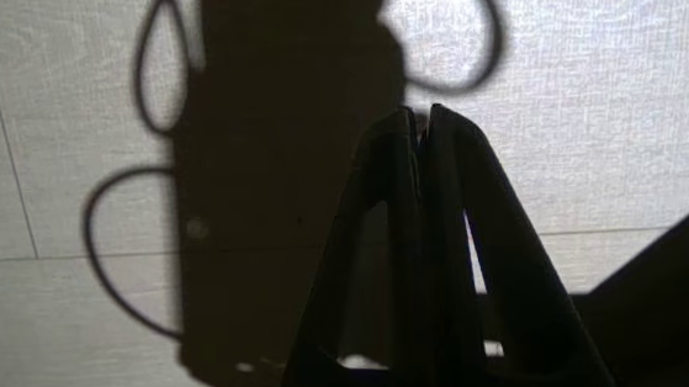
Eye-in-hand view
How far is the spot at pixel (308, 239) to the spot at pixel (565, 176), in meters?
Answer: 0.16
Tell me the distance from the camera to the spot at pixel (381, 0). Measure in meters.
Answer: 0.43
What distance separates the spot at pixel (409, 104) from the spot at pixel (56, 275), in meters?
Answer: 0.25
What is the depth value of the spot at pixel (56, 275), in meters?
Answer: 0.51
Estimate the camera's range to the spot at pixel (265, 49). Measure in meters.
Answer: 0.45
What's the depth to the spot at pixel (308, 239), in meters?
Answer: 0.50
Estimate depth: the spot at pixel (367, 25). Measure in meters.
Answer: 0.44
